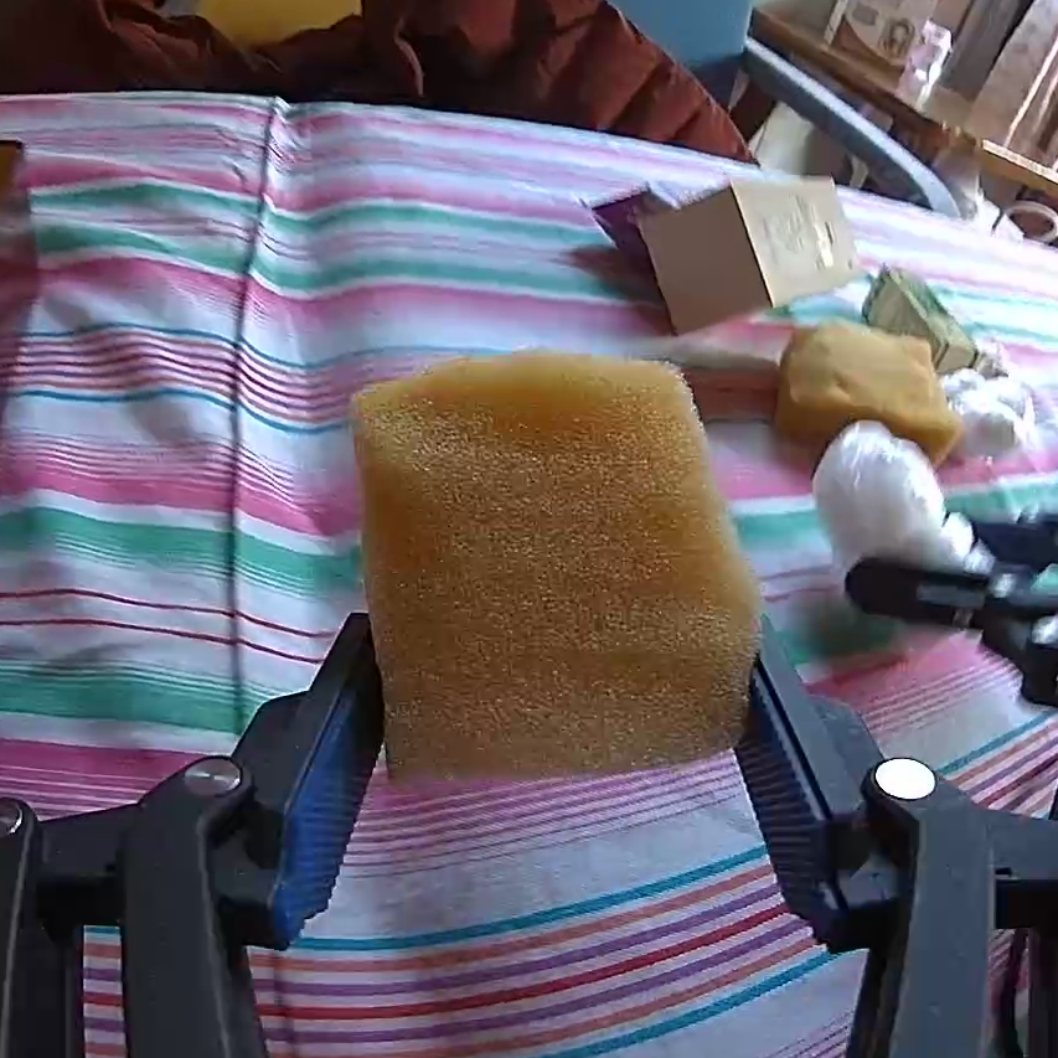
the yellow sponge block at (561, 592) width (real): 53 mm
